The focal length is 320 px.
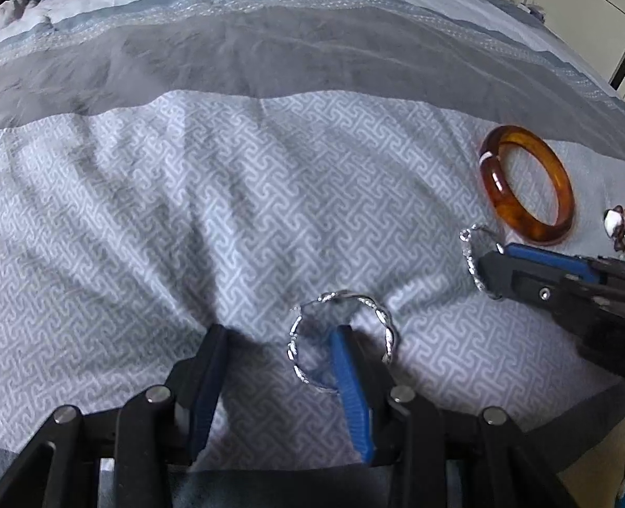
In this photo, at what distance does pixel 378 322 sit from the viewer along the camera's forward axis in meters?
0.099

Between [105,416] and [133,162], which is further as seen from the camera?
[133,162]

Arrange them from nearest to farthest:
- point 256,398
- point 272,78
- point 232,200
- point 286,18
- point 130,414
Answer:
1. point 130,414
2. point 256,398
3. point 232,200
4. point 272,78
5. point 286,18

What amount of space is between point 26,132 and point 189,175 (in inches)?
5.08

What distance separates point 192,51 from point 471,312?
0.218m

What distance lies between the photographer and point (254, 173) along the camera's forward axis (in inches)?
4.71

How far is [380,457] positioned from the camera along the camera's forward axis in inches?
2.48

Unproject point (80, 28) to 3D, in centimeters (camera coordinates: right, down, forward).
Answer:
(-24.1, -24.5, 20.9)

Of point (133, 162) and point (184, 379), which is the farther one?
point (133, 162)

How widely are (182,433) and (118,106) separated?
164 mm

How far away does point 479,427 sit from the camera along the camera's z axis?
65 mm

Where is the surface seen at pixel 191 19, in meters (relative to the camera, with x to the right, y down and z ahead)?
(-0.098, -0.202, 0.206)

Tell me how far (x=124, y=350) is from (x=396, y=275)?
92 mm

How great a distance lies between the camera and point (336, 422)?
0.084 meters

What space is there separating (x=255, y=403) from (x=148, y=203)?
81 mm

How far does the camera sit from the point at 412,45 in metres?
0.205

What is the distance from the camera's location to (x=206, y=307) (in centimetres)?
9.4

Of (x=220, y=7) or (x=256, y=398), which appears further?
(x=220, y=7)

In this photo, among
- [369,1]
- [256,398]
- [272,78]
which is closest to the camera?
[256,398]

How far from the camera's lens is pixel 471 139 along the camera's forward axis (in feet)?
0.511

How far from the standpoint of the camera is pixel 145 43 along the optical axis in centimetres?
18.1

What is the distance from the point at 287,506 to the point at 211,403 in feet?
0.123

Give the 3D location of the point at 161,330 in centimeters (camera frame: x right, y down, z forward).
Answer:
(-4.6, 2.3, 8.8)
